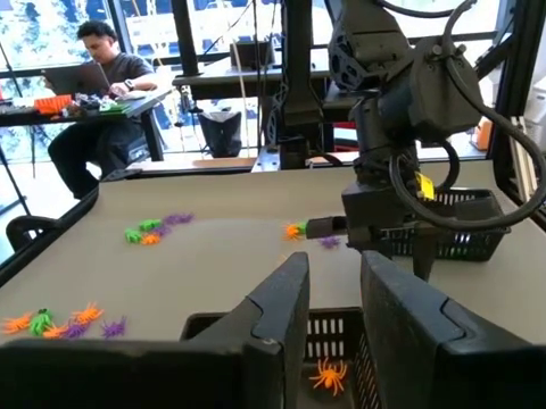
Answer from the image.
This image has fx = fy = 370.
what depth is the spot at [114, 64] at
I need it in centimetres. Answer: about 227.9 cm
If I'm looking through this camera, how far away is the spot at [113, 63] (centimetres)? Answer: about 227.9 cm
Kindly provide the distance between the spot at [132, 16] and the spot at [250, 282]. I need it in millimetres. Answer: about 2932 mm
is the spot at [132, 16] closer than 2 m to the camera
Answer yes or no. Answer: no
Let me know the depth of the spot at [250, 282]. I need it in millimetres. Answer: about 437 mm
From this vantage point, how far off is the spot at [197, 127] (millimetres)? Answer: about 3049 mm
